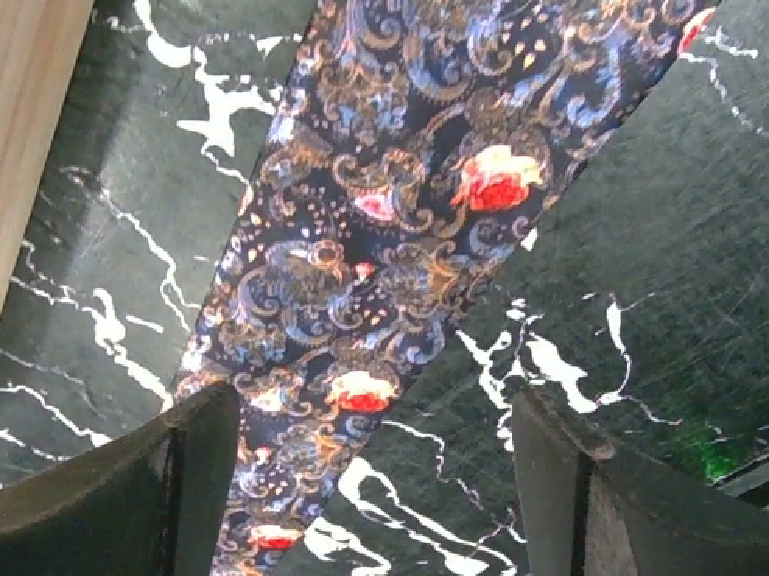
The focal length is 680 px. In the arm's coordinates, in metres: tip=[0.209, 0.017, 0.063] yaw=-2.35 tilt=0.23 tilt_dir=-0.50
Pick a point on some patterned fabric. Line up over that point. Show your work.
Patterned fabric: pixel (491, 45)
Where the gripper would land: (389, 265)
Gap right in the image ≈ 0.024 m
Gap up in the image ≈ 0.061 m
Image right, in the arm's axes = (cos(yaw), sin(yaw)) = (cos(-2.35), sin(-2.35)) = (-0.703, -0.711)
Image up, in the arm's axes = (-sin(yaw), cos(yaw)) = (0.711, -0.703)
Move = gap right × image right + gap up × image up = 0.024 × (-0.703, -0.711) + 0.061 × (0.711, -0.703) = (0.026, -0.060) m
New position = tip + move = (0.209, 0.017) + (0.026, -0.060) = (0.235, -0.043) m
Distance to move = √(0.026² + (-0.060)²) = 0.065 m
Lined up before moving (within 0.02 m)? 0.065 ≥ 0.02, so no
